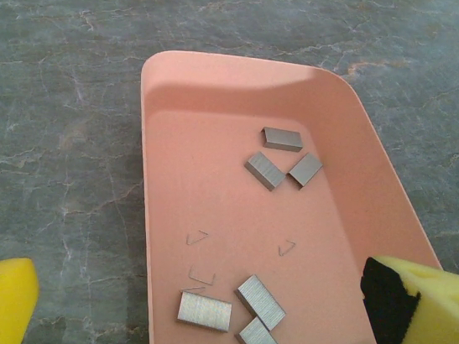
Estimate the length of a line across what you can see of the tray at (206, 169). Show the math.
True size ≈ 13.3 cm
Opposite edges: (145, 202), (409, 202)
Apparent size = 409 − 145 = 264 px
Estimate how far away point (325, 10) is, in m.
0.336
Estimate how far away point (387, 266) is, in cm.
8.2
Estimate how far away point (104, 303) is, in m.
0.146
